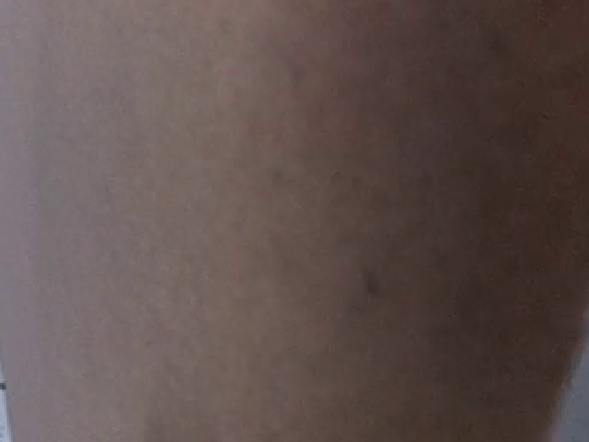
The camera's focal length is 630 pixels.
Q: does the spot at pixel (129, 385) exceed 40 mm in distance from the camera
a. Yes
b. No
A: a
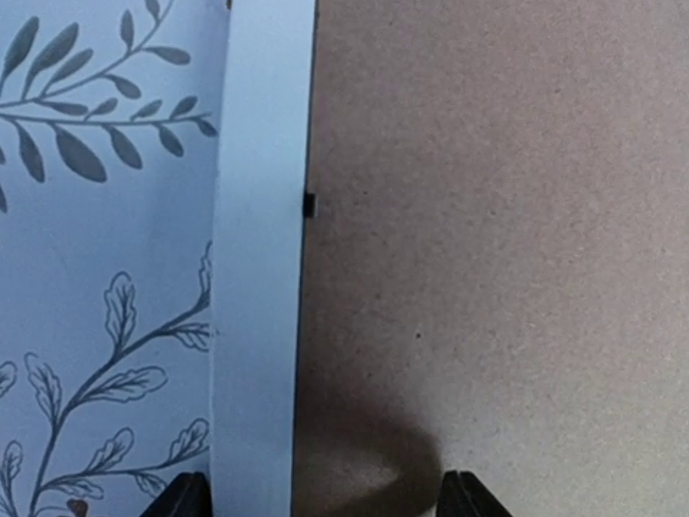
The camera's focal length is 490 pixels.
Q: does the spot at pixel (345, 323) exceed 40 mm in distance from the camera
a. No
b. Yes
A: b
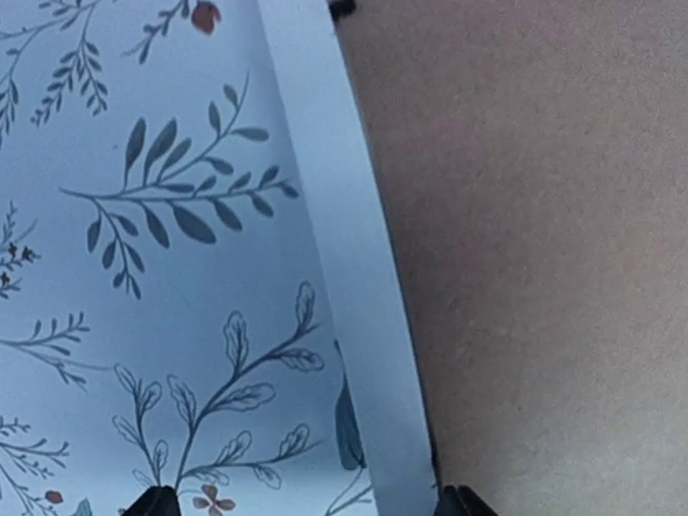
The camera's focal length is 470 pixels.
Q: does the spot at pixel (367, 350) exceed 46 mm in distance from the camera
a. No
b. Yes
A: b
